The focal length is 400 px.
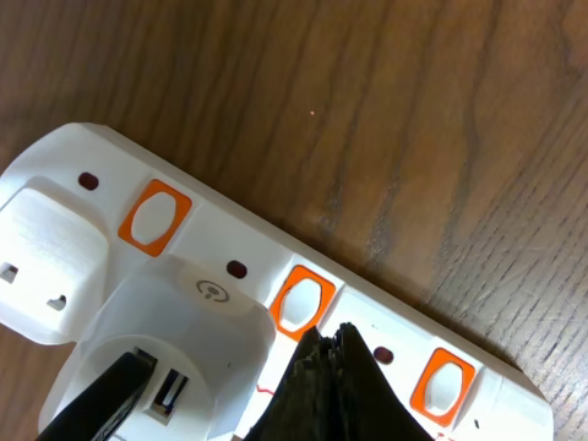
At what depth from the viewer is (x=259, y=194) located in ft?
0.48

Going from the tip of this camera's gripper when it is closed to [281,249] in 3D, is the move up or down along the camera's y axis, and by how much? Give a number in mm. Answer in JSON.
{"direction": "up", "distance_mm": 25}

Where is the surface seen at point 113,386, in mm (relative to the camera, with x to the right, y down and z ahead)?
(-38, 35, 86)

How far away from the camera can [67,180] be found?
127 mm

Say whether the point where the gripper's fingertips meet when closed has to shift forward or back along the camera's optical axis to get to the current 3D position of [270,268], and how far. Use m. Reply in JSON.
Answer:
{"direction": "forward", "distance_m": 0.033}

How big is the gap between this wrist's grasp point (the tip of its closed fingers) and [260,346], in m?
0.02

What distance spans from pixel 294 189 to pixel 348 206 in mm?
20

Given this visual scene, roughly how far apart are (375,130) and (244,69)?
50 millimetres

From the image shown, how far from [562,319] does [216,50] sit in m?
0.16

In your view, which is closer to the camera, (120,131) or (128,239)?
(128,239)

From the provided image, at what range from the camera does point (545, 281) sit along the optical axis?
13.7cm

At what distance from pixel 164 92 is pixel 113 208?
0.05m

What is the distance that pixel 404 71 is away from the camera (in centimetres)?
13.2

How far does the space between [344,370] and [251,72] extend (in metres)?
0.11

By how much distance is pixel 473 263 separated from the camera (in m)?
0.14

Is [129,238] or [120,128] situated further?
[120,128]

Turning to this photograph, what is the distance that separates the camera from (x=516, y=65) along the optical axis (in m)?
0.13

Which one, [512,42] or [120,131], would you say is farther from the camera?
[120,131]

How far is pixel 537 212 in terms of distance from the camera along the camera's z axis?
134 millimetres

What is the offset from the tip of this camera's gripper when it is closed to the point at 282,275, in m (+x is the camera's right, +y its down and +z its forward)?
(-0.009, -0.017, 0.033)

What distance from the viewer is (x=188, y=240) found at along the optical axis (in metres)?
0.13

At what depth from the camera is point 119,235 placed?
5.02 inches

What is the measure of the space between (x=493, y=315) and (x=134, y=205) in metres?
0.13

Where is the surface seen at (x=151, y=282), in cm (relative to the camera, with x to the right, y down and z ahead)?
(-3.5, 1.5, 10.1)

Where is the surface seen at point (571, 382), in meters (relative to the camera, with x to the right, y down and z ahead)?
(0.105, 0.061, 0.142)
